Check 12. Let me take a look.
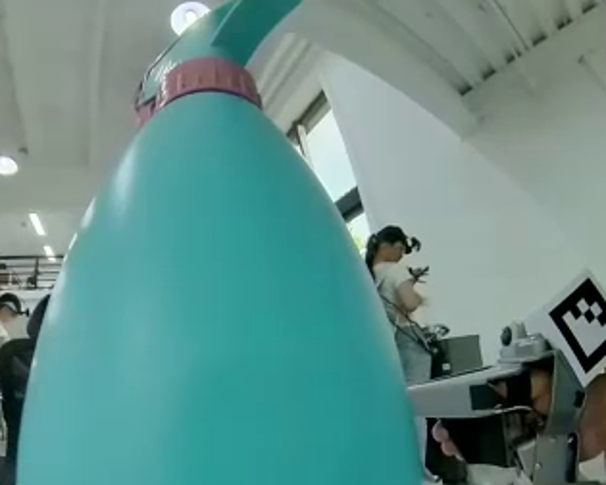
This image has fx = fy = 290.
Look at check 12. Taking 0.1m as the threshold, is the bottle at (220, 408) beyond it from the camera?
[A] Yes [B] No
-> [B]
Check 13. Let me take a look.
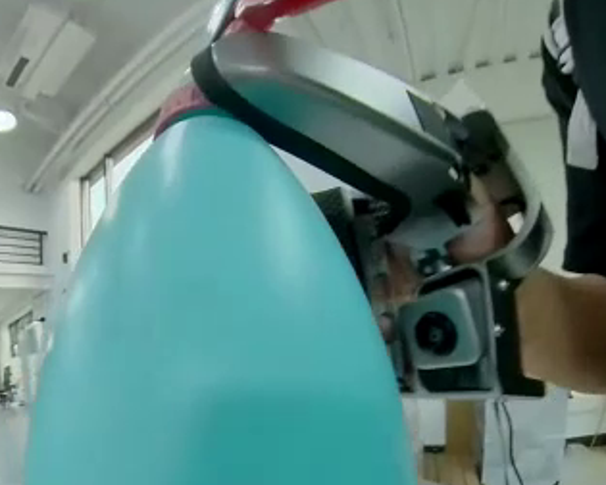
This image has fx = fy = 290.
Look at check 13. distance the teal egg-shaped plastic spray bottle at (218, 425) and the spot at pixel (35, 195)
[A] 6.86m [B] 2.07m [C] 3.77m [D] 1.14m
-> [A]
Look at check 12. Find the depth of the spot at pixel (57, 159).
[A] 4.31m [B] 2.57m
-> [A]
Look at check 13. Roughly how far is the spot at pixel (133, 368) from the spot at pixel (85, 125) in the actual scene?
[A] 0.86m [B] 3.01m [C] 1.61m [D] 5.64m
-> [D]
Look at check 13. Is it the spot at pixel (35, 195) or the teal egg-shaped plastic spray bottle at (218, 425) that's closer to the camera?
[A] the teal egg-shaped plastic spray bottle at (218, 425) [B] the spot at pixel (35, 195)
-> [A]
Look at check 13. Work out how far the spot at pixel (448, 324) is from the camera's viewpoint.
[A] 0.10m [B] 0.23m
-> [A]
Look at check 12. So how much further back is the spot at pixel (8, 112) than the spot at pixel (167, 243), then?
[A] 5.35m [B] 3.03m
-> [B]
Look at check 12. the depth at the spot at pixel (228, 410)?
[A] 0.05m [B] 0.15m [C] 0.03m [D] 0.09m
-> [A]
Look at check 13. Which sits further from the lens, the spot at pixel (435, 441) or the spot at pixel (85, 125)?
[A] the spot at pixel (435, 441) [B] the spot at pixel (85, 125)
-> [B]
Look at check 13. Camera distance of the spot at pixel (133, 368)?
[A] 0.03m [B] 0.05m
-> [B]
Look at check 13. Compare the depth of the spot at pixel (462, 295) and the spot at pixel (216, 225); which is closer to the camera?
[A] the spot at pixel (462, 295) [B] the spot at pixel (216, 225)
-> [B]
